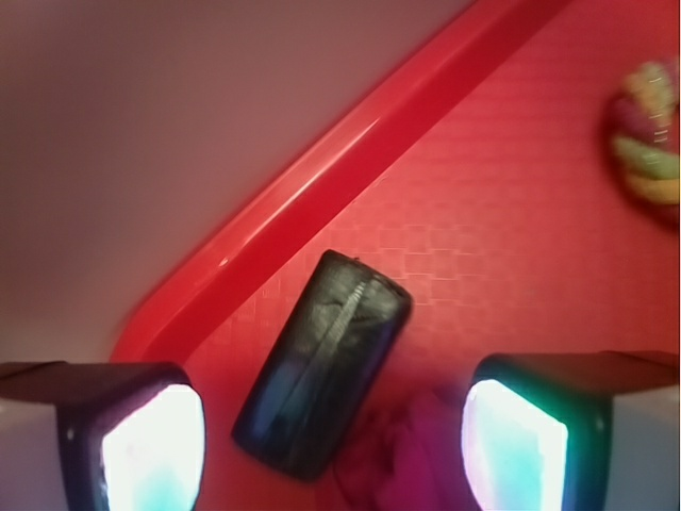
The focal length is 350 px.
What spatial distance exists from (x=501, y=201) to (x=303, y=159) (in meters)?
0.068

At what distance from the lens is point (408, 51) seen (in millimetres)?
116

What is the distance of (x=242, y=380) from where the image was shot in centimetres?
12.0

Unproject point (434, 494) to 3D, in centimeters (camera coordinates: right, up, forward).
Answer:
(2.4, -5.0, 7.1)

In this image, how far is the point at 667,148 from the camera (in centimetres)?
9.4

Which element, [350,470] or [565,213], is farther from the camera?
[565,213]

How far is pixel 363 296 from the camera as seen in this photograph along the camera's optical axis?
0.078 metres

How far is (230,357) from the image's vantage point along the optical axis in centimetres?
12.2

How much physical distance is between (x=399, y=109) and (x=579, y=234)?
72 millimetres

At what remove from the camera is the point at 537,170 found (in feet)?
0.377

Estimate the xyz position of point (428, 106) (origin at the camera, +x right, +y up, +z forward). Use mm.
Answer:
(36, 53, 119)

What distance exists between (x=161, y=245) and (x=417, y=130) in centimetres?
9.3

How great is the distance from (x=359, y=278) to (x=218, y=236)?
58 mm

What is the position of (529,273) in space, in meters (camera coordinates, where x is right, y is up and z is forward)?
(0.066, -0.004, 0.110)

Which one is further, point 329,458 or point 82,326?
point 82,326

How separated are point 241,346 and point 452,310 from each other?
0.072 m

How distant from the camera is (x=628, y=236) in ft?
0.348

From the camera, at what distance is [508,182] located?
0.381ft

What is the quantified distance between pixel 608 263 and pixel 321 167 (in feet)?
0.318

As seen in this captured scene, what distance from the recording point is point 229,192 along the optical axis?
10.8cm

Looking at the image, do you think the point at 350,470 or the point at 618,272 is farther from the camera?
the point at 618,272
